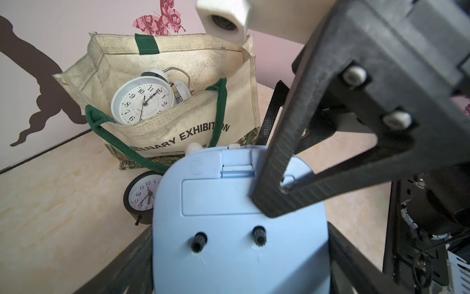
Suppose the small black clock at 142,195 were carried across to the other side of the gripper. Would the gripper then be to the right of it, as the camera sees it? no
In pixel coordinates, is x of the small black clock at 142,195 minus x of the light blue alarm clock at 236,228 positive or negative? negative
To stop the white alarm clock at 142,102 from being pushed sideways into the light blue alarm clock at 236,228, which side of the white alarm clock at 142,102 should a stopper go on, right or left, as the camera sees it? right
If this photo were turned upside down, which would then appear higher in it: the small black clock at 142,195 or the white alarm clock at 142,102? the small black clock
Switching sharp focus from the light blue alarm clock at 236,228 to the small black clock at 142,195, should the focus distance move farther or nearer? farther
